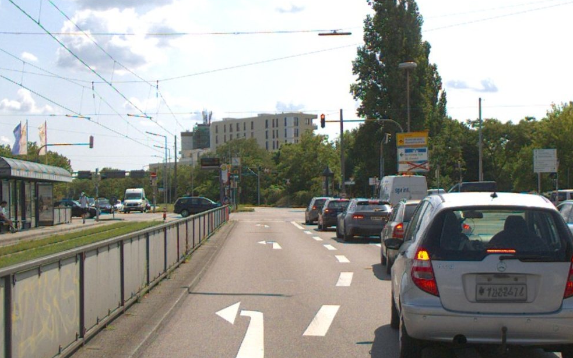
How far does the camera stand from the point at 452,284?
26.8ft

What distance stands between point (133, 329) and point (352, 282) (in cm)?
743

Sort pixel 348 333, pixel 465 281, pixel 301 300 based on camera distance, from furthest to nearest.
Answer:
pixel 301 300 > pixel 348 333 > pixel 465 281

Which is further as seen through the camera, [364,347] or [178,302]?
[178,302]

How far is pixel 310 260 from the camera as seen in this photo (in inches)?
907

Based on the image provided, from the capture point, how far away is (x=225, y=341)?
10038 millimetres

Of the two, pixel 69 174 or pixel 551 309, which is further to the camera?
pixel 69 174

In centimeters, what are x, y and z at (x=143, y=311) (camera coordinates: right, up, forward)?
(-180, -159, 1180)

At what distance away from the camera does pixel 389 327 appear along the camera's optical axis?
11419mm

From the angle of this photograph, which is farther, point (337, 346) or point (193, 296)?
point (193, 296)

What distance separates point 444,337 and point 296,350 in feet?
6.07

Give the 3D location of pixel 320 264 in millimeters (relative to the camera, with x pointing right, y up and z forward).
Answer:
(784, -1872, 21574)

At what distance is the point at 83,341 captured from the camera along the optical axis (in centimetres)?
867

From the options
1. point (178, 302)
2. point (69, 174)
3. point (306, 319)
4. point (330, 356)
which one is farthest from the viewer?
point (69, 174)

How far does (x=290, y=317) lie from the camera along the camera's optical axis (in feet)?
40.0

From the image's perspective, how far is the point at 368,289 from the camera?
16.0m

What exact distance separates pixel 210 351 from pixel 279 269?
35.8ft

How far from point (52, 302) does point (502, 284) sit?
3792 millimetres

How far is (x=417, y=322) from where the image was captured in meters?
8.23

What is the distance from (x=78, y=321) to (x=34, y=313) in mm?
1699

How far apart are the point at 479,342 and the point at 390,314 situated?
169 inches

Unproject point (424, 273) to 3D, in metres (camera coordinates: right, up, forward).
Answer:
(1.20, -0.79, 8.19)

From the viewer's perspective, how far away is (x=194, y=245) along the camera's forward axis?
24.1m
